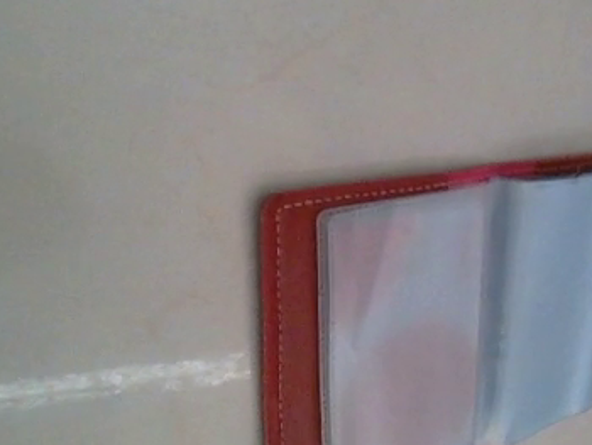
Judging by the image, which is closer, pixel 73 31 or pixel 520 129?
pixel 73 31

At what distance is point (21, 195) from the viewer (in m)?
0.139

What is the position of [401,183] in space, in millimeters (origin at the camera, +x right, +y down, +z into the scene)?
(29, -11, 183)

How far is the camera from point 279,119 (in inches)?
6.43

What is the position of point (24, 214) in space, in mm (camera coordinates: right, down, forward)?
(-53, -1, 140)

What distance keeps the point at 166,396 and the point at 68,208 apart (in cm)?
5.2

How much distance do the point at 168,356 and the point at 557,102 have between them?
5.75 inches

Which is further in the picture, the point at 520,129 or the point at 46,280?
the point at 520,129

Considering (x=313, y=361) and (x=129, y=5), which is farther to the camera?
(x=313, y=361)

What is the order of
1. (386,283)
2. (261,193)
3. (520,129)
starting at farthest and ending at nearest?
(520,129) > (386,283) > (261,193)

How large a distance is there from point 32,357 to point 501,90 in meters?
0.145

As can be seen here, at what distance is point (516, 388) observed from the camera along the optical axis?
0.708 ft

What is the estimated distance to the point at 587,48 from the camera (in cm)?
21.4

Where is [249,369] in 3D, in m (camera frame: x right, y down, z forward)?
(-0.012, 0.039, 0.176)

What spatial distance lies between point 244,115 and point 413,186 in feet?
0.175

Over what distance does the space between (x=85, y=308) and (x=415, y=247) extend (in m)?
0.089

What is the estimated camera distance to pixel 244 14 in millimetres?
153

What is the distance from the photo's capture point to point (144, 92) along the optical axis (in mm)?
146

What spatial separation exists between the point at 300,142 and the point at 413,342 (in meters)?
0.070

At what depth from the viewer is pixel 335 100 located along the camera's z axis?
170 mm

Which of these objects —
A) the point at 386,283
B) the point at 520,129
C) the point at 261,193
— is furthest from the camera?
the point at 520,129

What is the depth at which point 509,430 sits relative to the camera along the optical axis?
0.219 m

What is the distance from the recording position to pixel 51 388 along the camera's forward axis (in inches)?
5.93
